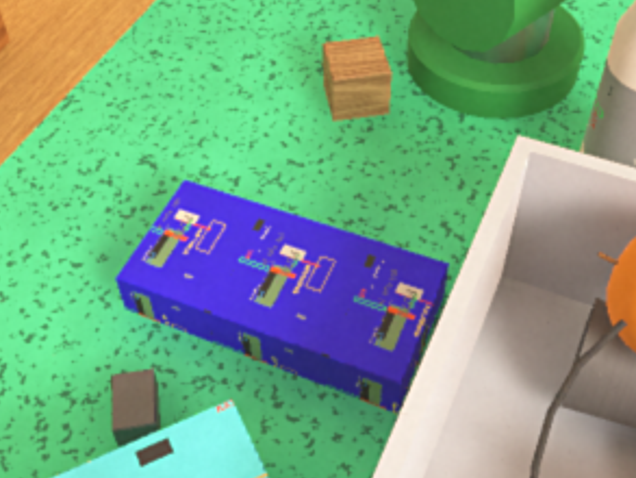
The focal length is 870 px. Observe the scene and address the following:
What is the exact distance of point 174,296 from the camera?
1.756 ft

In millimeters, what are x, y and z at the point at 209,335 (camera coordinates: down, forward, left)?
(60, 551, 69)

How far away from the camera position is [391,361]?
0.506 m

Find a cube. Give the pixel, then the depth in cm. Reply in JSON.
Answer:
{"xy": [357, 79], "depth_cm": 64.9}

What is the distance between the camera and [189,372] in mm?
544

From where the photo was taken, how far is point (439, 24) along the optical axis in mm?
651

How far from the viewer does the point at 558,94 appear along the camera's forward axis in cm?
67.5

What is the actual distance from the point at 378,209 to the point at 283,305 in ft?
0.423

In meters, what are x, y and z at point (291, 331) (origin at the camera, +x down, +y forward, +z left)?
(0.054, 0.519, 0.016)

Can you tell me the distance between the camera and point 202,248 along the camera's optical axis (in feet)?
1.831

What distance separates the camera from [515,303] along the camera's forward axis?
22.47 inches

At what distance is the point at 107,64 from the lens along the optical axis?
0.730 meters
